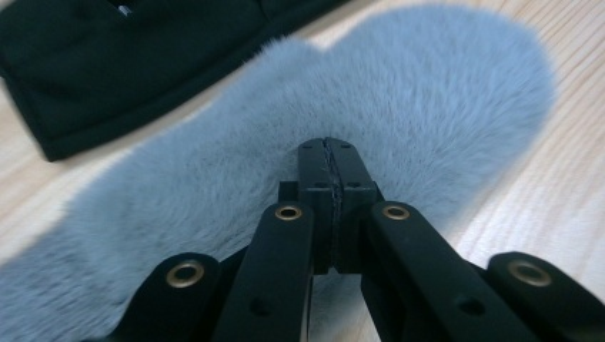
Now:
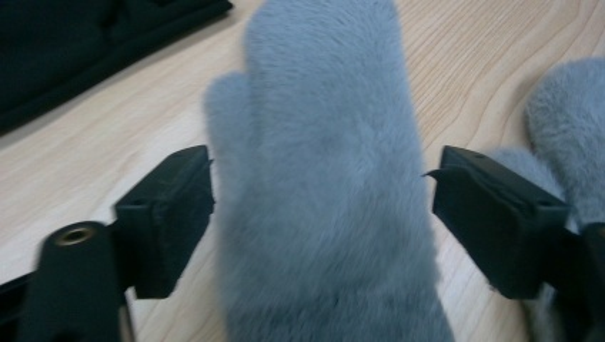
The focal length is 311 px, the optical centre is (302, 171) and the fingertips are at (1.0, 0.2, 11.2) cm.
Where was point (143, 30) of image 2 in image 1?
[298, 1]
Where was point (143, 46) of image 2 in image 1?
[297, 19]
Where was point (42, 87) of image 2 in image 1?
[200, 67]
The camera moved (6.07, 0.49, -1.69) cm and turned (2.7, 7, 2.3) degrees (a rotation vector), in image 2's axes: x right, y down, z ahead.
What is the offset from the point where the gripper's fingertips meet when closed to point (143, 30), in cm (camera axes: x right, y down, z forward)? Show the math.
Match in image 1: (298, 1)
Lens distortion: small
With the camera's turn undone = (298, 1) rotated by (-2.7, -7, -2.3) degrees = (254, 19)
Parallax in x = 254 - 143 = 111 px
Pixels from centre = 254 - 302 = -48 px
Depth = (focal length · move right - pixels from centre · move ahead) / parallax = (311 · 6.07 - (-48) · (-1.69)) / 111 = (1887.77 - 81.12) / 111 = 1806.65 / 111 = 16.3 cm
Right of the camera = (x - centre x) · depth / focal length = (143 - 302) · 16.3 / 311 = -8.3 cm
Down from the camera = (y - centre y) · depth / focal length = (30 - 171) · 16.3 / 311 = -7.4 cm
Offset = (right, down, depth) - fingertips = (-8.3, -7.4, 16.3) - (1.0, 0.2, 11.2) = (-9.3, -7.6, 5.1) cm
Would closing now pinch that exact spot? no
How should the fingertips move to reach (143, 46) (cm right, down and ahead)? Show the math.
Match in image 1: (297, 19)
Lens distortion: small
With the camera's turn undone = (297, 19) rotated by (-2.7, -7, -2.3) degrees = (253, 36)
Parallax in x = 253 - 143 = 110 px
Pixels from centre = 253 - 302 = -49 px
Depth = (focal length · move right - pixels from centre · move ahead) / parallax = (311 · 6.07 - (-49) · (-1.69)) / 110 = (1887.77 - 82.81) / 110 = 1804.96 / 110 = 16.4 cm
Right of the camera = (x - centre x) · depth / focal length = (143 - 302) · 16.4 / 311 = -8.4 cm
Down from the camera = (y - centre y) · depth / focal length = (46 - 171) · 16.4 / 311 = -6.6 cm
Offset = (right, down, depth) - fingertips = (-8.4, -6.6, 16.4) - (1.0, 0.2, 11.2) = (-9.4, -6.8, 5.2) cm
Would closing now pinch that exact spot? no
